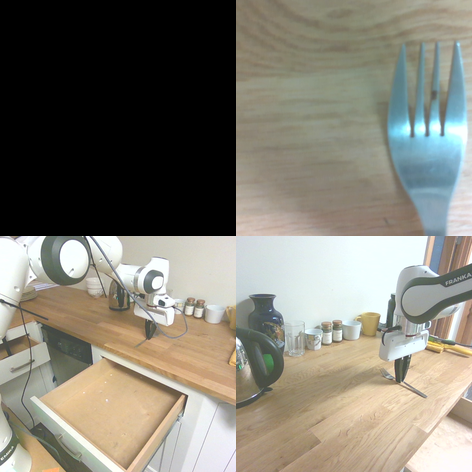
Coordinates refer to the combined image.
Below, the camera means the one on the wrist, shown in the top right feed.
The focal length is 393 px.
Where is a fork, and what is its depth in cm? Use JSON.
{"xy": [428, 141], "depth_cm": 14.2}
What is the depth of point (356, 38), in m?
0.145
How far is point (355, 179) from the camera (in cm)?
14.7
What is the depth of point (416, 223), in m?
0.147
